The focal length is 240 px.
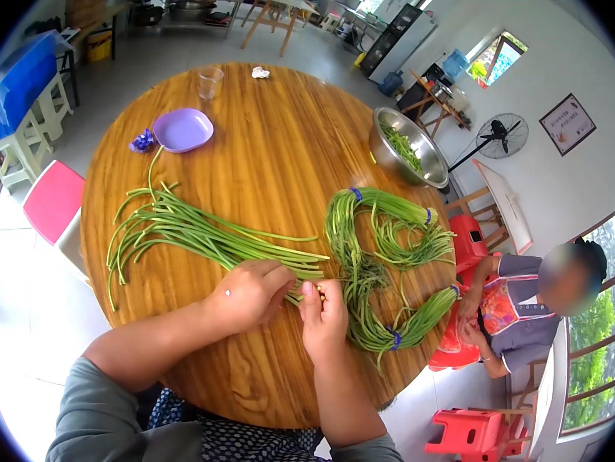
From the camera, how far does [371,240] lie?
54.6cm

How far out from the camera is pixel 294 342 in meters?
0.38

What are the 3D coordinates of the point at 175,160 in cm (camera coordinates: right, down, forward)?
(-27.0, -14.7, 41.7)

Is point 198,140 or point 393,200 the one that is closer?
point 198,140

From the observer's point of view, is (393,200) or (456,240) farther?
(456,240)

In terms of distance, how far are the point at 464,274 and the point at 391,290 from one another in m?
1.66

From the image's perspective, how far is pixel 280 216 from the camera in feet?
1.53

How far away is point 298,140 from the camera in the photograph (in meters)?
0.59

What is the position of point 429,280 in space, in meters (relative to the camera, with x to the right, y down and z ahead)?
(0.340, 0.137, 0.589)

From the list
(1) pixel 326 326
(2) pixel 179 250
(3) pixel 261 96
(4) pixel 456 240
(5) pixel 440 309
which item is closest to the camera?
(1) pixel 326 326

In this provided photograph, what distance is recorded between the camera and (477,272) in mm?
708

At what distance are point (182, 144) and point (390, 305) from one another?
1.872ft

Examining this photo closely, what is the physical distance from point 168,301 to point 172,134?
34.9cm

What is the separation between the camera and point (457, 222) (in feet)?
3.85

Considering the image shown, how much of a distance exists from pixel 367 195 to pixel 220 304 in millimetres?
419

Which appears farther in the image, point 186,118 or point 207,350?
point 186,118

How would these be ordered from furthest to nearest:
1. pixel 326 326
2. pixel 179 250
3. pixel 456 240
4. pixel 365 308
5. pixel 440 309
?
pixel 456 240
pixel 440 309
pixel 365 308
pixel 179 250
pixel 326 326

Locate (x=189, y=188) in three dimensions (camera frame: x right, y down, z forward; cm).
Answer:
(-22.5, -8.2, 41.0)

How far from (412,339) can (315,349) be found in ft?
0.96

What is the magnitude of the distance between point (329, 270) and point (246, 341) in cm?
21.3

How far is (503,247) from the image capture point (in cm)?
147.2

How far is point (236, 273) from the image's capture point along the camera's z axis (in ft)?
0.97

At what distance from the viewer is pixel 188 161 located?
43.5 cm
